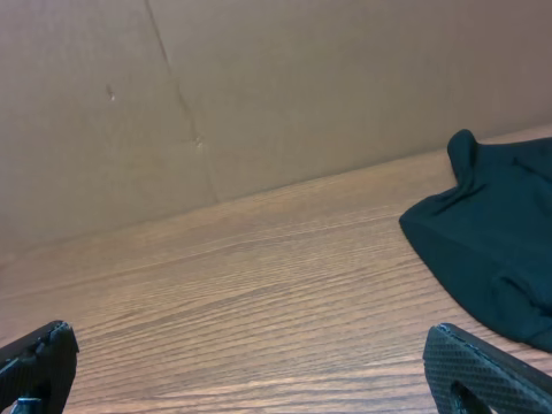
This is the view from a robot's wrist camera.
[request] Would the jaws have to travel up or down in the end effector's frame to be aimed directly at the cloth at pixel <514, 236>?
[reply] down
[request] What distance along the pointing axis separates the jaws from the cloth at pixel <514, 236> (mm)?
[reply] 243 mm
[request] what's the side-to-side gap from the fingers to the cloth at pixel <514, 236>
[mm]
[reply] 254 mm to the right
